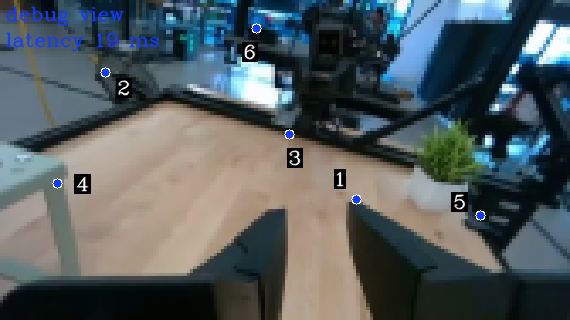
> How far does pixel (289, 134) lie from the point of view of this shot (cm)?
About 72.4 centimeters.
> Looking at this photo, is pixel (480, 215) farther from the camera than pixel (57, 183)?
Yes
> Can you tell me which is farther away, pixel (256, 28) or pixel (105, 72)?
Pixel (105, 72) is farther.
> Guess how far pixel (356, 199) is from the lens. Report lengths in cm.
It's about 52.3 centimeters away.
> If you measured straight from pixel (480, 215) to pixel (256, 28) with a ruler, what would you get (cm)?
Best guess: 92.4 centimeters.
